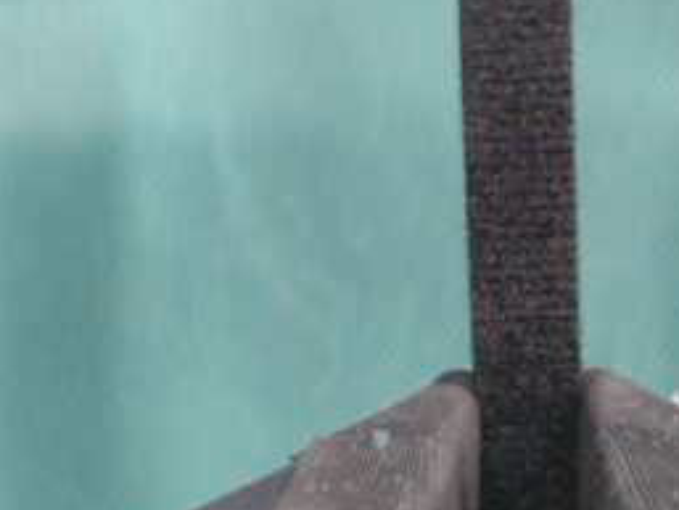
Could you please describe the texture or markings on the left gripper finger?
It has fine ridged lines and a small pale spot.
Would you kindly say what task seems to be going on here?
The gripper seems to be grasping or holding a dark, rough-textured strip.
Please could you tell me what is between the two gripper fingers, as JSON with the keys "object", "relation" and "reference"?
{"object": "dark textured strip", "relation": "between", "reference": "two gripper fingers"}
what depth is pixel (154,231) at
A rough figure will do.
211 mm.
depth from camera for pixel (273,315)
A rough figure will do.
209 mm.
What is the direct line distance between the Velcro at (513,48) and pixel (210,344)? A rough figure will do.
79 mm.
